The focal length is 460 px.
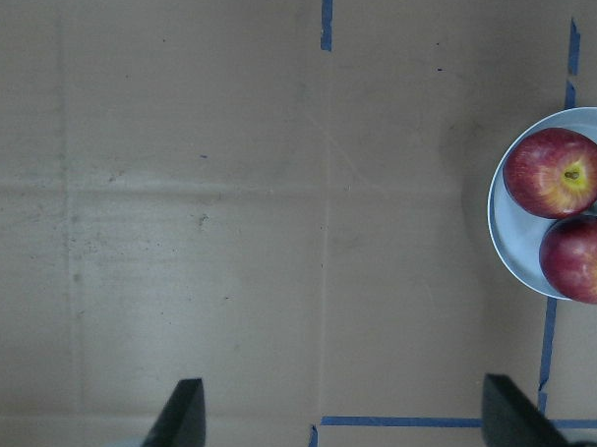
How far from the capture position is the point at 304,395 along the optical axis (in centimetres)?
46.8

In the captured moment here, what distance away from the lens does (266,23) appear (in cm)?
42.3

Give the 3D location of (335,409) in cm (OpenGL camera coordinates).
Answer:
(3.9, -19.2, -47.0)

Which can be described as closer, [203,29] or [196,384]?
[196,384]

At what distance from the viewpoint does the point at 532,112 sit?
432 millimetres

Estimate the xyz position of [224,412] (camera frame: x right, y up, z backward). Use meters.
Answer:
(-0.076, -0.194, -0.470)

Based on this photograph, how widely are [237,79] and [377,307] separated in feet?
0.851

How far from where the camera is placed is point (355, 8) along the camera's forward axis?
42.1cm

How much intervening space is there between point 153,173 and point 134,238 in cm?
6.7

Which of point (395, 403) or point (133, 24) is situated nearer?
point (133, 24)

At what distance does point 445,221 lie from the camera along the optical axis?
0.445 metres

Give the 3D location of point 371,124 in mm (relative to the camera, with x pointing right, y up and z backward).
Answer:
(69, 95, -434)

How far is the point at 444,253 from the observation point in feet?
1.475

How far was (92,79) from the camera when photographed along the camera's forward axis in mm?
430

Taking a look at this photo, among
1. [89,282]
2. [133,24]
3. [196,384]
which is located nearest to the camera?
[196,384]

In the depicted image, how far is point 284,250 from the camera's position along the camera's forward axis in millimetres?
449

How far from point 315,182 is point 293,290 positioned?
0.109m

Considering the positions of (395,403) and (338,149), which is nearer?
(338,149)

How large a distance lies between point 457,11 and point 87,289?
444mm

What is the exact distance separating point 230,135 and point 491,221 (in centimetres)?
26.1

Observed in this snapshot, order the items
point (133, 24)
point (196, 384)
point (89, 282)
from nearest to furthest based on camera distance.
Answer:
point (196, 384)
point (133, 24)
point (89, 282)

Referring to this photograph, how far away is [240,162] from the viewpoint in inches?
17.28

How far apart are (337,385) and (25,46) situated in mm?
444
